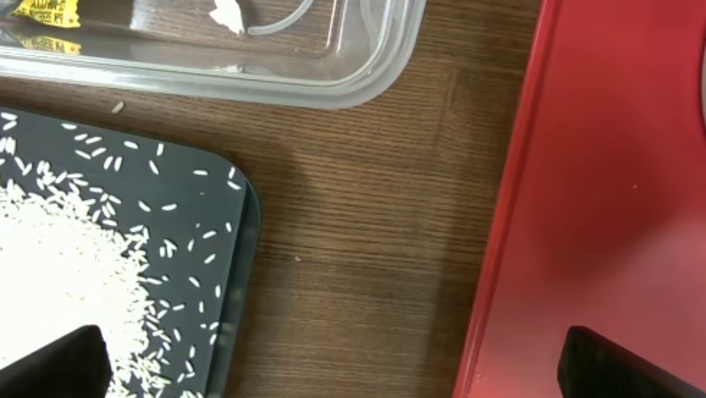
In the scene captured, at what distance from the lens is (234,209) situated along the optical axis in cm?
21.5

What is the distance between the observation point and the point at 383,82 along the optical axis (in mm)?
109

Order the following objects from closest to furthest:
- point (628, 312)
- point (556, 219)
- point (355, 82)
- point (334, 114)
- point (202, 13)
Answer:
1. point (355, 82)
2. point (202, 13)
3. point (334, 114)
4. point (556, 219)
5. point (628, 312)

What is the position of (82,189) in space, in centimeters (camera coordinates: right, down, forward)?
(-12.0, -0.4, 20.4)

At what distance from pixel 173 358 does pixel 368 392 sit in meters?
0.10

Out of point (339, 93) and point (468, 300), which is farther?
point (468, 300)

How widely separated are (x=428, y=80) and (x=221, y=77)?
0.12 meters

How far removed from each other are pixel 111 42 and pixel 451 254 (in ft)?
0.60

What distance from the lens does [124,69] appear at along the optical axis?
0.362 ft

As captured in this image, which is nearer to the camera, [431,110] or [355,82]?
[355,82]

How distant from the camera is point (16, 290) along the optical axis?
0.21 m

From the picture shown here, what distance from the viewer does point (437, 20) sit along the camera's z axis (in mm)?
205

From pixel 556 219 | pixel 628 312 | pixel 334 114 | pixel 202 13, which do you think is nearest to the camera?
pixel 202 13

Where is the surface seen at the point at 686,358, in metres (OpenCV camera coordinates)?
(0.188, 0.090, 0.270)

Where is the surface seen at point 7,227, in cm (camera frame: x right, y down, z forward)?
(-15.5, 1.3, 20.4)

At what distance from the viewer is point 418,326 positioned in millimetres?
247

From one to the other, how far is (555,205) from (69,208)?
0.23m

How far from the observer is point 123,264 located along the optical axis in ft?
0.71

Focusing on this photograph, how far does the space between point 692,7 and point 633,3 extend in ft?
0.10

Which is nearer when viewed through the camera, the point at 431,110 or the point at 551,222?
the point at 431,110

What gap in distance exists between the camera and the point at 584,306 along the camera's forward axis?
25.3cm

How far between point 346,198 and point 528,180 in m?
0.09

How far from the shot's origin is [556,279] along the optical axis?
246 mm
